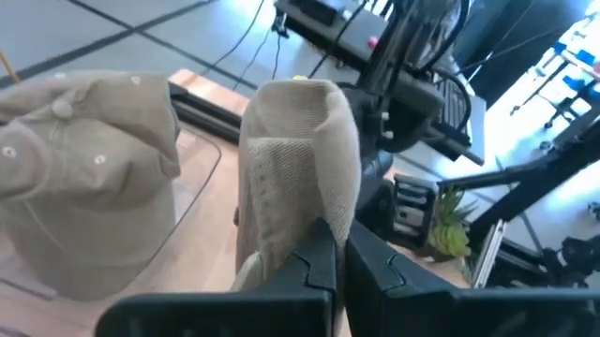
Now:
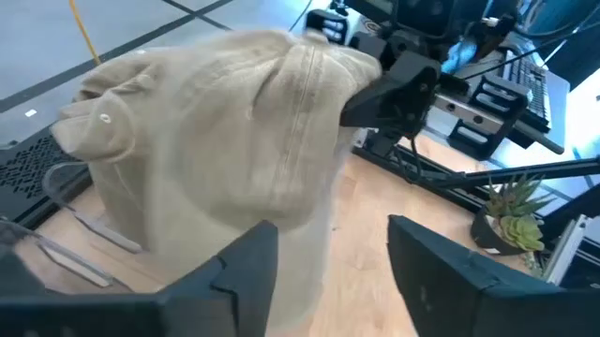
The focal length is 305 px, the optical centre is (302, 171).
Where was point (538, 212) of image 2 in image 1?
[466, 219]
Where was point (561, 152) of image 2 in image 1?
[481, 163]
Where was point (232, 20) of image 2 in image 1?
[175, 37]
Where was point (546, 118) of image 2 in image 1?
[467, 134]
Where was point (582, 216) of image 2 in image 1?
[500, 220]
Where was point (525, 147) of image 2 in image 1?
[454, 160]
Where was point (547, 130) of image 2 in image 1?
[470, 145]
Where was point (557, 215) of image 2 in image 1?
[481, 221]
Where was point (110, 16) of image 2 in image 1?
[32, 28]
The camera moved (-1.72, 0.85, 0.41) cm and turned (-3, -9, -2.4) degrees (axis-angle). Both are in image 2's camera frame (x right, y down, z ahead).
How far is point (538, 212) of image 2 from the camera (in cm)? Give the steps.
In image 1: (466, 219)
Lens distortion: small
With the camera's turn undone = (466, 219) rotated by (3, 9, 2.4) degrees = (530, 215)
Shift in x = 530 - 538 = -8 px, too small to triangulate
Depth by eye ~ 57.8 cm
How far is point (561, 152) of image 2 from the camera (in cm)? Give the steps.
In image 1: (481, 163)
Lens distortion: small
With the camera's turn undone = (481, 163) rotated by (3, 9, 2.4) degrees = (554, 155)
Shift in x = 554 - 561 = -7 px, too small to triangulate
Depth by eye ~ 76.0 cm
